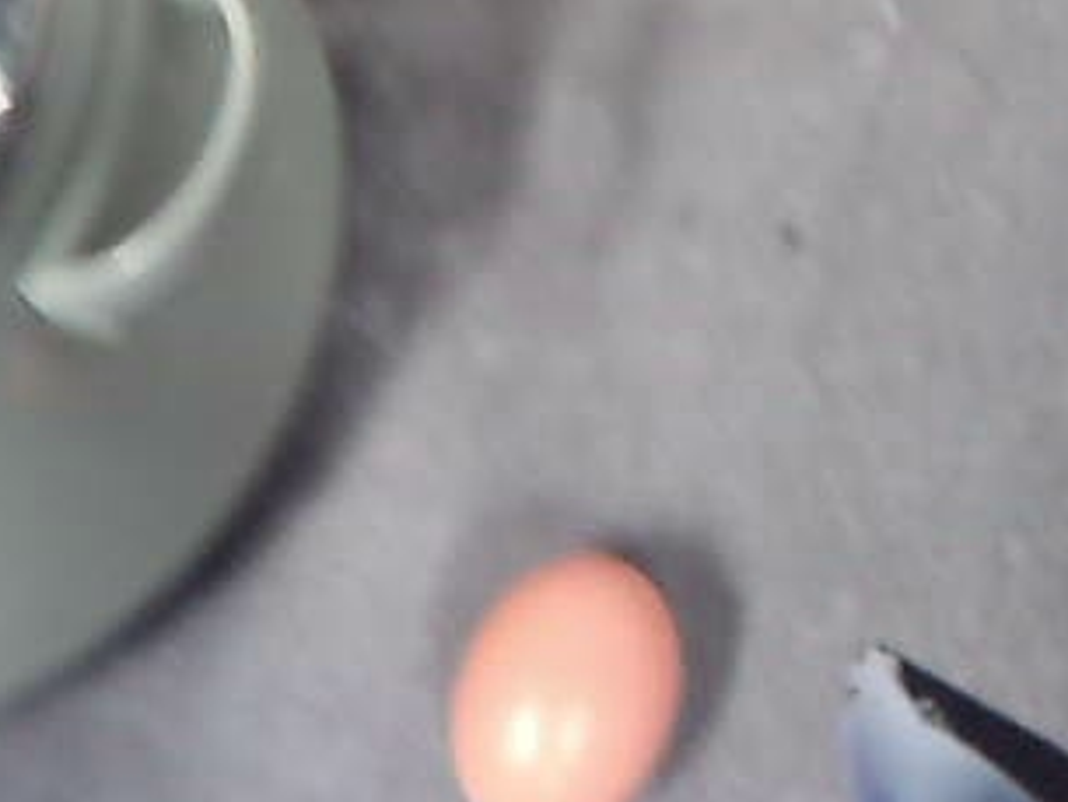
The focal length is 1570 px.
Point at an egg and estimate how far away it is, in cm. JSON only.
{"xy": [569, 681], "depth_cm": 31.0}
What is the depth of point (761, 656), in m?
0.33
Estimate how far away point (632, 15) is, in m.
0.39
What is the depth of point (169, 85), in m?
0.30
